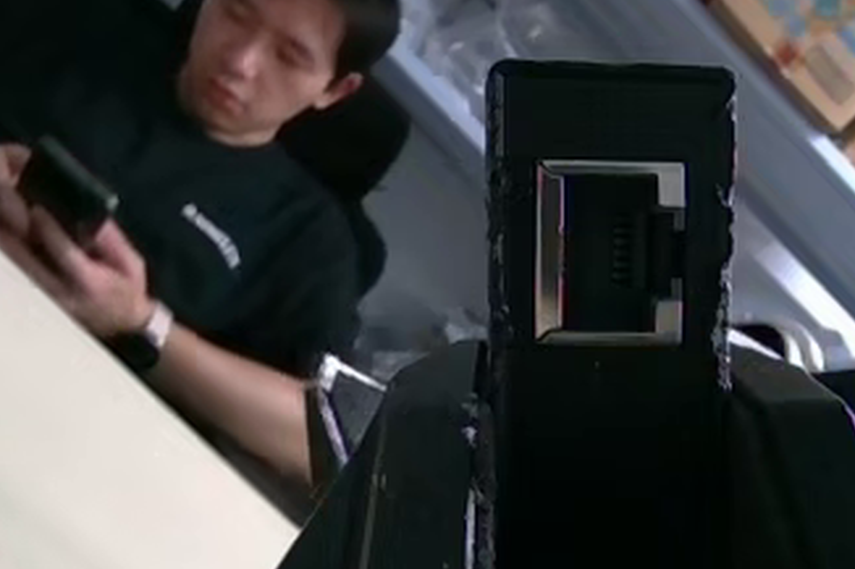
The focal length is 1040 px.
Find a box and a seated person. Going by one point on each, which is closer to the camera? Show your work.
Box: at (609, 444), depth ~ 8.4 cm
Seated person: at (200, 158), depth ~ 110.6 cm
Compare the depths: 8.4 < 110.6
Answer: box
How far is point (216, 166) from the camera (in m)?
1.12
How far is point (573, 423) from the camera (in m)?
0.08
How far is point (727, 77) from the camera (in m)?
0.09
